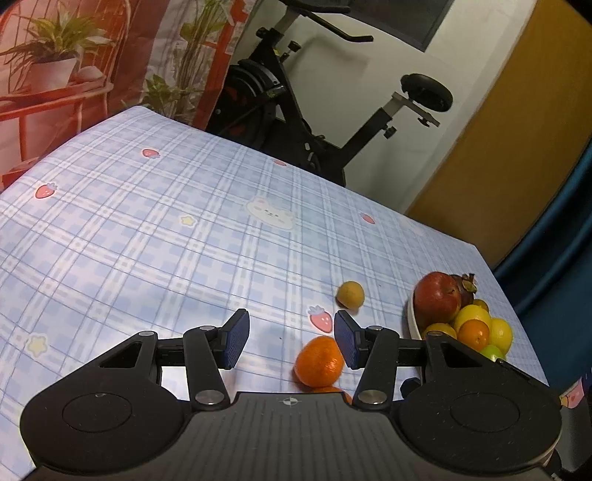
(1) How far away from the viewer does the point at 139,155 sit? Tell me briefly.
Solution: Seen from the camera, the point at 139,155 lies at a depth of 0.307 m.
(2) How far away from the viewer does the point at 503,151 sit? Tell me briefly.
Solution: Seen from the camera, the point at 503,151 lies at a depth of 0.501 m.
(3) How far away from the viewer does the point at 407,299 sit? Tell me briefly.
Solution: Seen from the camera, the point at 407,299 lies at a depth of 0.325 m.
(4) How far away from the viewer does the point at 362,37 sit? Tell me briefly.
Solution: Seen from the camera, the point at 362,37 lies at a depth of 0.901 m.
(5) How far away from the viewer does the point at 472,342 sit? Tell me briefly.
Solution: Seen from the camera, the point at 472,342 lies at a depth of 0.222 m.
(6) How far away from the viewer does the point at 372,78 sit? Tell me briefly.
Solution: Seen from the camera, the point at 372,78 lies at a depth of 1.041 m.
